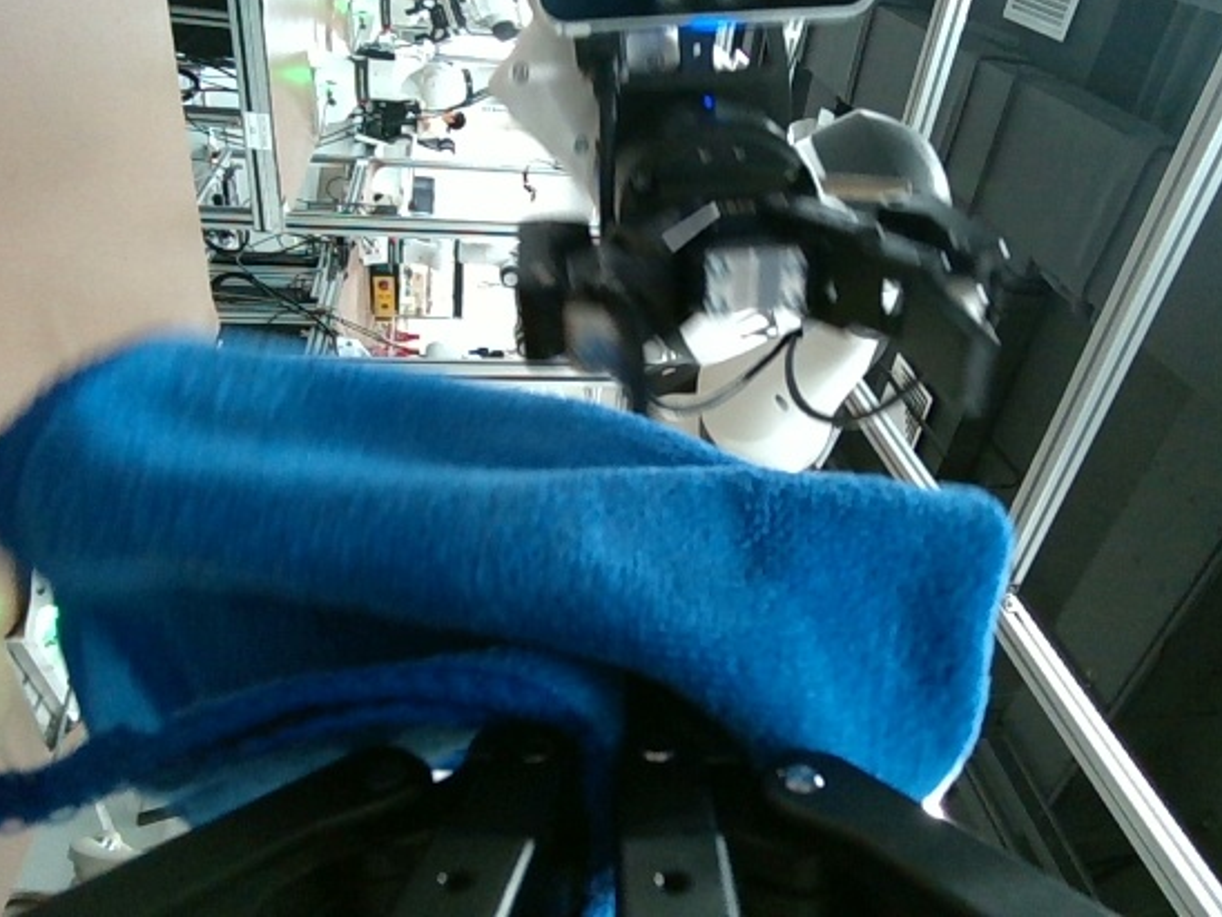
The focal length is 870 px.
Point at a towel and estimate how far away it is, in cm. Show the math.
Location: (299, 554)
Opposite edges: (53, 584), (1007, 553)
Apparent size = √((1007 − 53)² + (584 − 553)²) = 955 px
Actual size ≈ 12.4 cm
Distance = focal length × actual size ÷ apparent size = 870 × 12.4 ÷ 955 = 11.3 cm
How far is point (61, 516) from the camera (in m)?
0.108
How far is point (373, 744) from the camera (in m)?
0.110
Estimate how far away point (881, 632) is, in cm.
11.1
